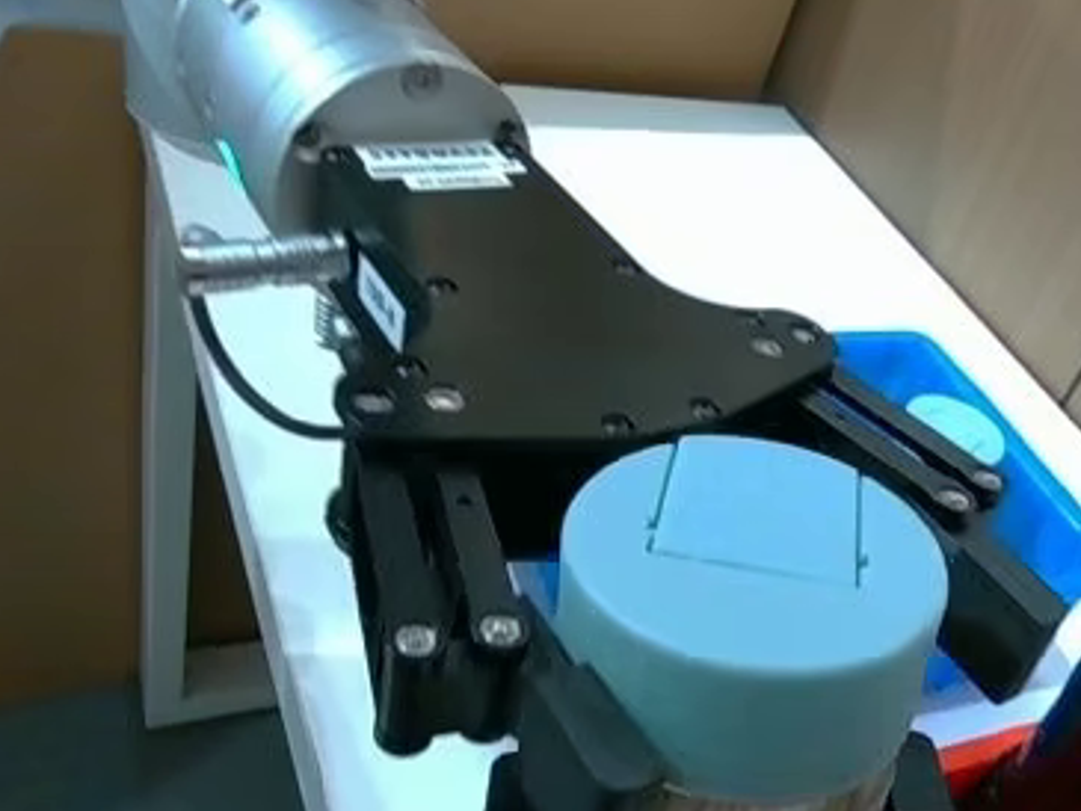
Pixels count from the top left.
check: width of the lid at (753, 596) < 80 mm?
yes
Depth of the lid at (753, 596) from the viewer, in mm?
~125 mm
